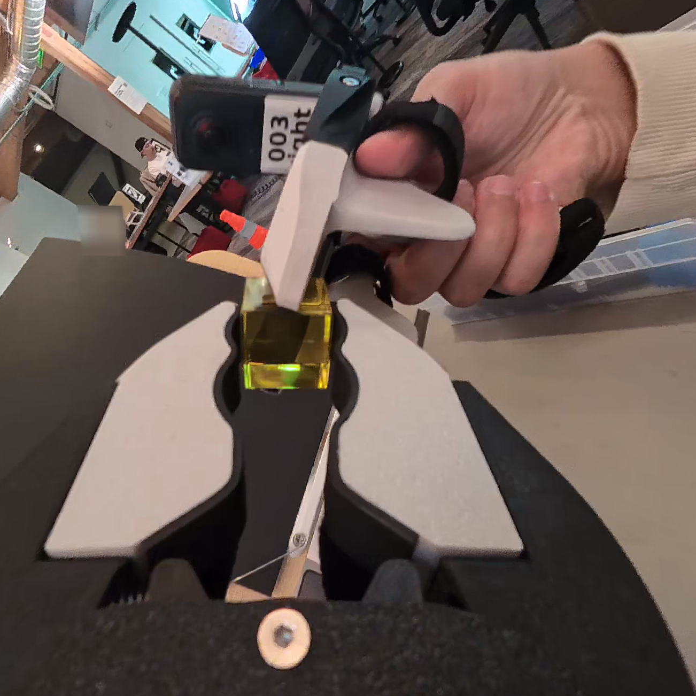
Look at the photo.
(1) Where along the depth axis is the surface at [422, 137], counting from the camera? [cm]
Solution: 14.3 cm
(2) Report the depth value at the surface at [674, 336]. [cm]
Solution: 39.2 cm
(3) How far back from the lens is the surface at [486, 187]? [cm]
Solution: 17.8 cm
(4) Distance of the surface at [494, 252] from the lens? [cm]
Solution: 17.7 cm
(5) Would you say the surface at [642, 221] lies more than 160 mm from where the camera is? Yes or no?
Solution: yes
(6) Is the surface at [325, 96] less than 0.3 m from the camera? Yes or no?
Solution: yes
